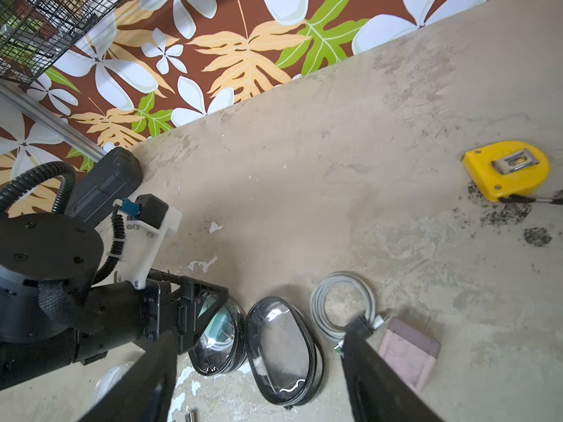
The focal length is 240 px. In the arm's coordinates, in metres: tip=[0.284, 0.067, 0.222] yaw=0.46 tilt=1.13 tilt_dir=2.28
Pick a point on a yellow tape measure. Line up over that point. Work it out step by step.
Yellow tape measure: at (506, 167)
Going straight down, the gripper lands at: (352, 371)
Error right in the image ≈ 0.192 m
Error up in the image ≈ 0.160 m
Image right, in the arm's axes = (cos(yaw), sin(yaw)) = (cos(0.46), sin(0.46)) = (0.896, 0.444)
Image up, in the arm's axes = (-sin(yaw), cos(yaw)) = (-0.444, 0.896)
Move = error right × image right + error up × image up = 0.192 × (0.896, 0.444) + 0.160 × (-0.444, 0.896) = (0.101, 0.229) m
Goal = tip + move = (0.284, 0.067) + (0.101, 0.229) = (0.385, 0.296) m
Length of the move = √(0.101² + 0.229²) = 0.250 m
Lined up before the move (within 0.02 m)? 0.250 ≥ 0.02, so no
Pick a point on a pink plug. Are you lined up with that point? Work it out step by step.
Pink plug: at (409, 351)
Going straight down, the gripper lands at: (352, 371)
Error right in the image ≈ 0.057 m
Error up in the image ≈ 0.013 m
Image right, in the arm's axes = (cos(yaw), sin(yaw)) = (cos(0.46), sin(0.46)) = (0.896, 0.444)
Image up, in the arm's axes = (-sin(yaw), cos(yaw)) = (-0.444, 0.896)
Move = error right × image right + error up × image up = 0.057 × (0.896, 0.444) + 0.013 × (-0.444, 0.896) = (0.045, 0.037) m
Goal = tip + move = (0.284, 0.067) + (0.045, 0.037) = (0.329, 0.104) m
Length of the move = √(0.045² + 0.037²) = 0.058 m
Lined up (within 0.02 m)? 0.058 ≥ 0.02, so no
